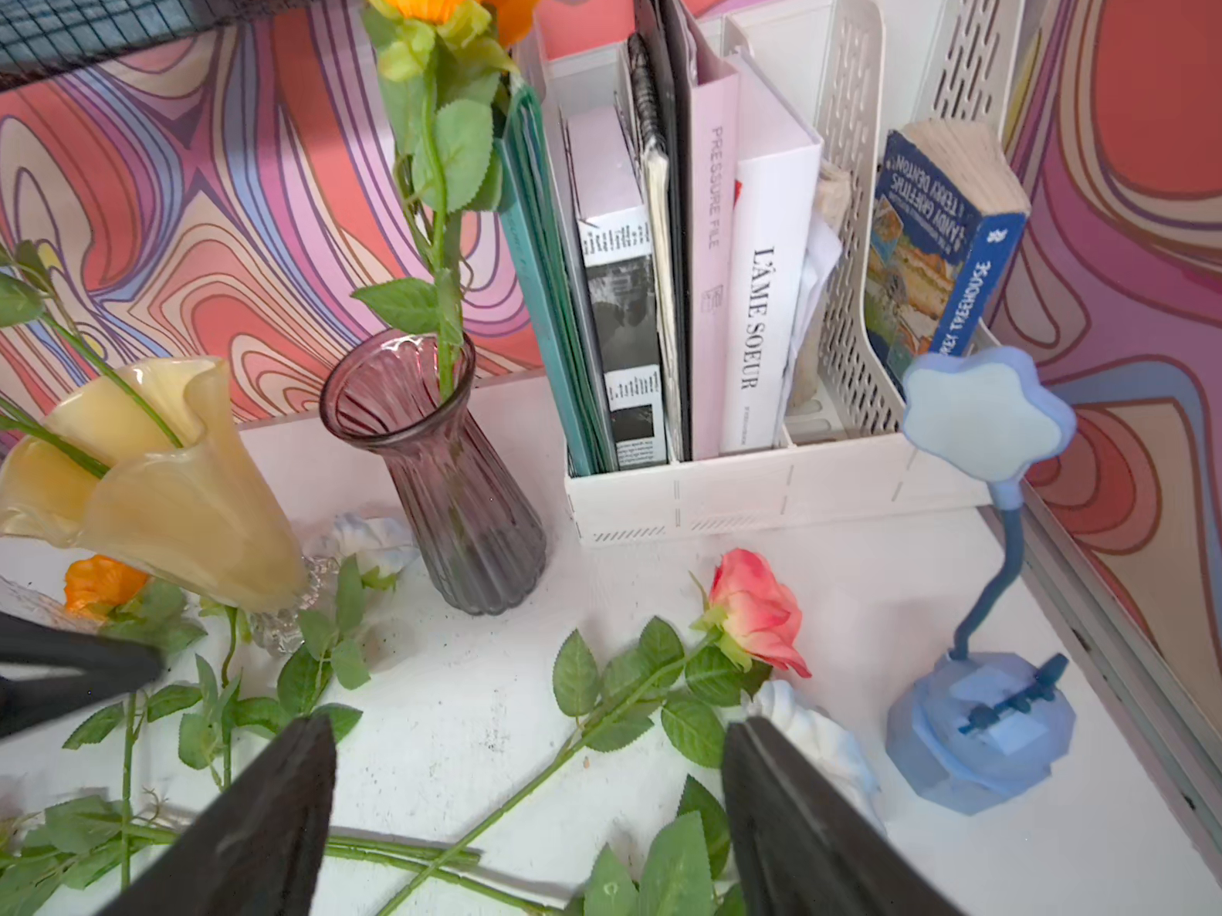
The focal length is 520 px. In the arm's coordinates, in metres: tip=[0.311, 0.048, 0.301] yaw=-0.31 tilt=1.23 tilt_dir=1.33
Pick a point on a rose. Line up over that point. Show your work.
Rose: at (751, 609)
Spot straight below the gripper: (637, 907)
Offset right in the picture ≈ 0.096 m
Offset up in the picture ≈ 0.140 m
Picture right, in the arm's axes = (cos(yaw), sin(yaw)) = (cos(-0.31), sin(-0.31)) = (0.952, -0.305)
Picture up, in the arm's axes = (-sin(yaw), cos(yaw)) = (0.305, 0.952)
Move = offset right * picture right + offset up * picture up = 0.096 * (0.952, -0.305) + 0.140 * (0.305, 0.952) = (0.134, 0.104) m
Goal = tip + move = (0.311, 0.048) + (0.134, 0.104) = (0.445, 0.152) m
Distance to move = sqrt(0.134^2 + 0.104^2) = 0.170 m
Lined up to begin with (within 0.02 m)? 0.170 >= 0.02, so no
